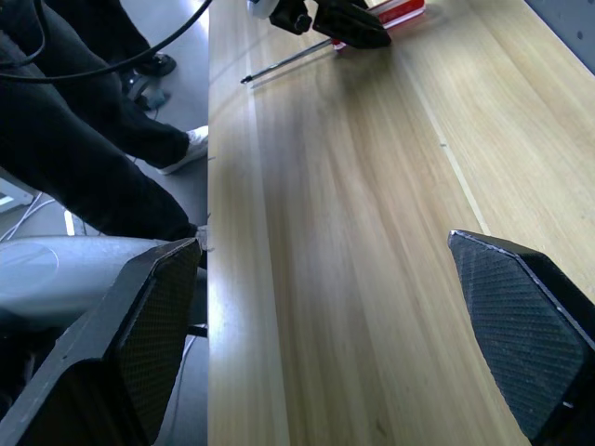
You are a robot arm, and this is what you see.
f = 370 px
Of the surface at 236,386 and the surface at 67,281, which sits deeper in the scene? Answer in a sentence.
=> The surface at 67,281 is more distant.
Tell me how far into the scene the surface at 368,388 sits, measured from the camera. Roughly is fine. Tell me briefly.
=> Roughly 20 centimetres from the viewpoint.
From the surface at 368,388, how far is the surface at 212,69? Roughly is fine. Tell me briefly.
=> Around 37 centimetres.
